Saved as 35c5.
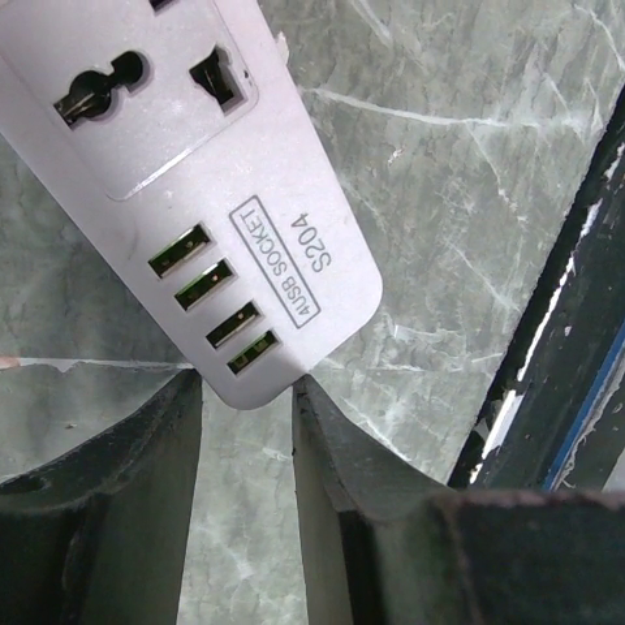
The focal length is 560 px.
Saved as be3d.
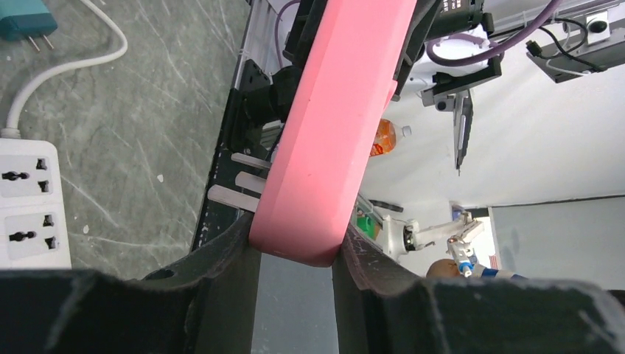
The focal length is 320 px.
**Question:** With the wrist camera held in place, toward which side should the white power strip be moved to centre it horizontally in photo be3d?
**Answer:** Right.

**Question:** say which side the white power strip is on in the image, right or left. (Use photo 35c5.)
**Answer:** Left.

